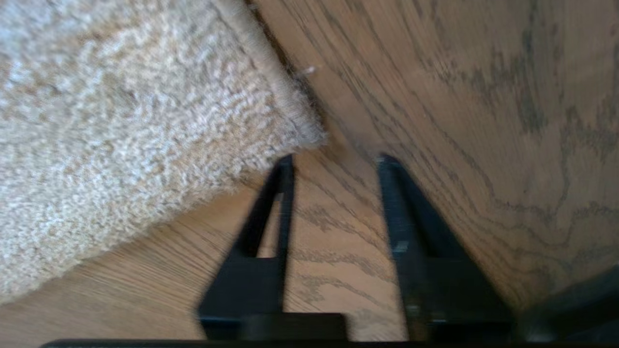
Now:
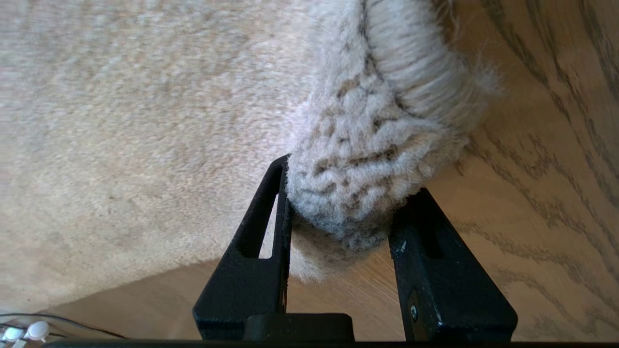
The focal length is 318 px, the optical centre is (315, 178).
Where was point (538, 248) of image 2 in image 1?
[326, 252]
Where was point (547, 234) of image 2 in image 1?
[326, 238]
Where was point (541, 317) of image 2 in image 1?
[361, 309]
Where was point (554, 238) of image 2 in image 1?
[334, 241]
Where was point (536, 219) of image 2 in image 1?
[310, 226]
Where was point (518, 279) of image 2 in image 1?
[325, 282]
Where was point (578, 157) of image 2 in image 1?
[315, 164]
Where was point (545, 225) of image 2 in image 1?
[321, 231]
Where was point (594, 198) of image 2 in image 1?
[346, 201]
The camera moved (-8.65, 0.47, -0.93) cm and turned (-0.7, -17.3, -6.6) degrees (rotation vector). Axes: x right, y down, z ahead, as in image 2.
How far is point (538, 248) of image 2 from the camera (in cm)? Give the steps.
Same point in image 1: (326, 252)
Lens distortion: small
With the camera's turn undone = (326, 252) rotated by (0.7, 17.3, 6.6) degrees = (417, 258)
Parallax in x = 417 - 538 = -121 px
Pixels from centre = 417 - 315 = 102 px
Depth = (focal length × move right - pixels from centre × move ahead) / parallax = (318 × (-8.65) - 102 × (-0.93)) / (-121) = (-2750.7 - (-94.86)) / (-121) = -2655.84 / (-121) = 21.9 cm
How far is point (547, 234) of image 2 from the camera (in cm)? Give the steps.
Same point in image 1: (326, 238)
Lens distortion: small
With the camera's turn undone = (326, 238) rotated by (0.7, 17.3, 6.6) degrees = (418, 244)
Parallax in x = 418 - 547 = -129 px
Pixels from centre = 418 - 315 = 103 px
Depth = (focal length × move right - pixels from centre × move ahead) / parallax = (318 × (-8.65) - 103 × (-0.93)) / (-129) = (-2750.7 - (-95.79)) / (-129) = -2654.91 / (-129) = 20.6 cm
